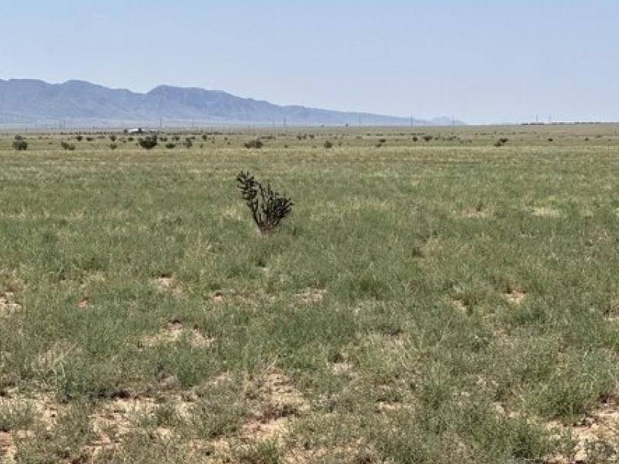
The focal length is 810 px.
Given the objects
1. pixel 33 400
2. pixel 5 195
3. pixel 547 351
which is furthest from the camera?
pixel 5 195

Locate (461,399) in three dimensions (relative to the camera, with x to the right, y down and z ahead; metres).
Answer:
(1.29, 1.43, 6.93)

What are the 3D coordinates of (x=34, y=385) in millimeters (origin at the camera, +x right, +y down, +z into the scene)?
(-2547, 1422, 7369)

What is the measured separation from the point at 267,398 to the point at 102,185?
87.2ft

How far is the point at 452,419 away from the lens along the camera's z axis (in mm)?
6332

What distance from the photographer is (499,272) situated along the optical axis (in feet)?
42.1

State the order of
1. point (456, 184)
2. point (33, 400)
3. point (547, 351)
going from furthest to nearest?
point (456, 184) → point (547, 351) → point (33, 400)

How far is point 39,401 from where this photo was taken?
7028 millimetres

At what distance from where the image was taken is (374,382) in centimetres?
765

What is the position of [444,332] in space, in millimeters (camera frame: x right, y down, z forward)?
(1513, 1136, 9189)

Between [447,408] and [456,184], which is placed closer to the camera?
[447,408]

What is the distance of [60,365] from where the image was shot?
7672 mm

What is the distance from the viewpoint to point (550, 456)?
5.99 meters

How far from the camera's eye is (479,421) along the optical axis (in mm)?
6350

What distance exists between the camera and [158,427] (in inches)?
254

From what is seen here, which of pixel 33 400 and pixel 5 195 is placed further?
pixel 5 195

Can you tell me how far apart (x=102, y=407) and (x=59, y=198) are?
20.5 metres

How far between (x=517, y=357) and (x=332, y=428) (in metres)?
2.68

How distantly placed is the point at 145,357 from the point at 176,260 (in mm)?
6366

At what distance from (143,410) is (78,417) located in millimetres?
586

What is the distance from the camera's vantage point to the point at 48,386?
7.35m

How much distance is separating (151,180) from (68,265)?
2222cm

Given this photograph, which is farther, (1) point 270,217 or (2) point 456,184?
(2) point 456,184
